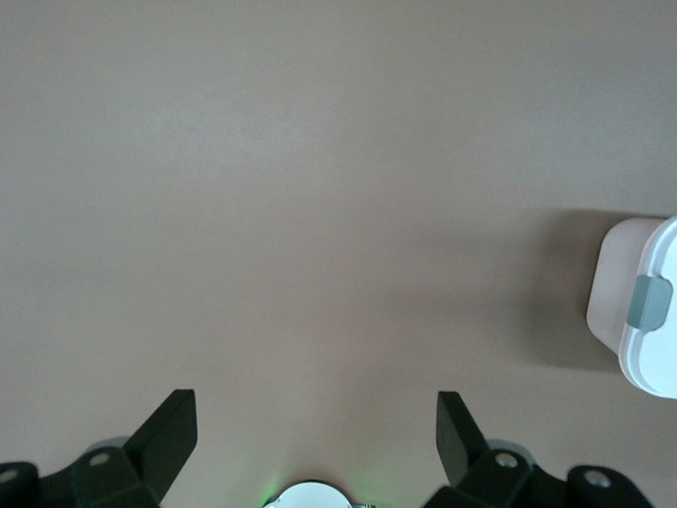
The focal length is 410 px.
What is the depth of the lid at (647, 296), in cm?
51.7
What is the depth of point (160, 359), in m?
0.70
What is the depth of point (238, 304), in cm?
67.2
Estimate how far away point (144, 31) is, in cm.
59.7
